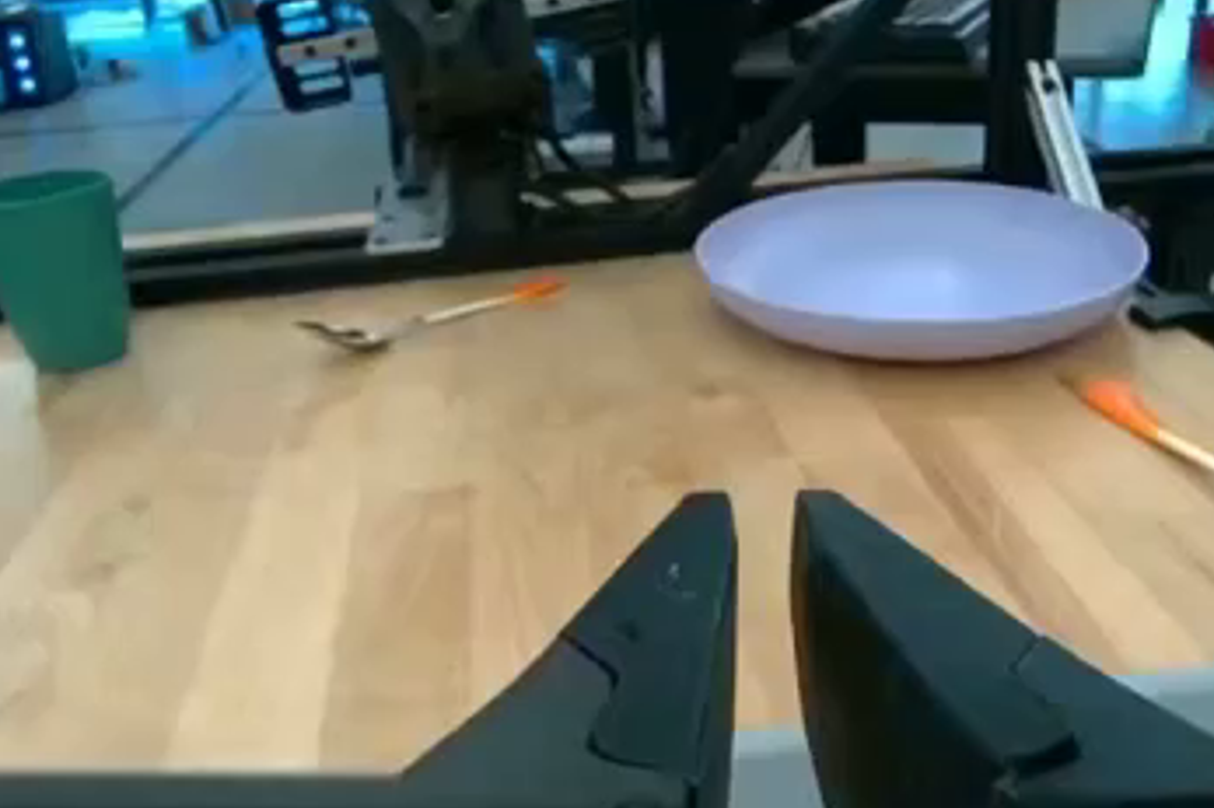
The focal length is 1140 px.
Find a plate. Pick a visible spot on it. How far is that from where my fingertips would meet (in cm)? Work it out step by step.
Where the fingertips would meet: at (767, 563), depth ≈ 11.0 cm
Plate: at (900, 271), depth ≈ 71.7 cm
Forward = object depth - fingertip depth = 71.7 - 11.0 = 60.7 cm
Right of the fingertips ≈ 14.0 cm
Down from the fingertips ≈ -7.9 cm
Total distance = √(forward² + right² + down²) = √(60.7² + 14.0² + (-7.9)²) = 62.8 cm
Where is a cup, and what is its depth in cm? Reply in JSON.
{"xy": [43, 215], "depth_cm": 61.0}
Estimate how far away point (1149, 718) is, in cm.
6.3
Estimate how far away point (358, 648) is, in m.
0.396
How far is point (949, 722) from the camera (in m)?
0.065
